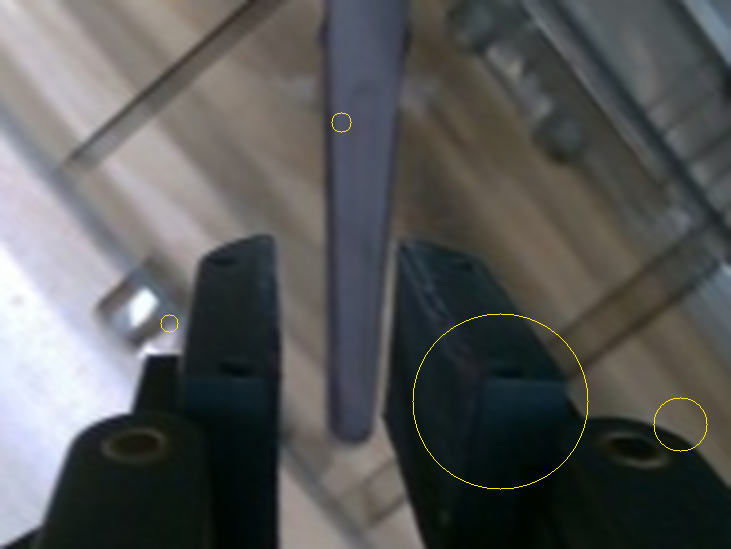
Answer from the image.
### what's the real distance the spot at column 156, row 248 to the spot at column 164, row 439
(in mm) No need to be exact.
110 mm

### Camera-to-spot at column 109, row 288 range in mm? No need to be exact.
174 mm

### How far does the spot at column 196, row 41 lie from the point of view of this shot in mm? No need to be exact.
171 mm

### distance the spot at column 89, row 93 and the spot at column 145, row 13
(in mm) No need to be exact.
19 mm

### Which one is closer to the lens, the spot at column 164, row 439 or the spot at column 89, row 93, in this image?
The spot at column 164, row 439

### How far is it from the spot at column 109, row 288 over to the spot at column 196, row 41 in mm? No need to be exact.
53 mm

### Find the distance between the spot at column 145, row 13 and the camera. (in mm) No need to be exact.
169 mm

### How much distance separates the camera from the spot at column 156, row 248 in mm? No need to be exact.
175 mm

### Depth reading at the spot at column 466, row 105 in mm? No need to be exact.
179 mm

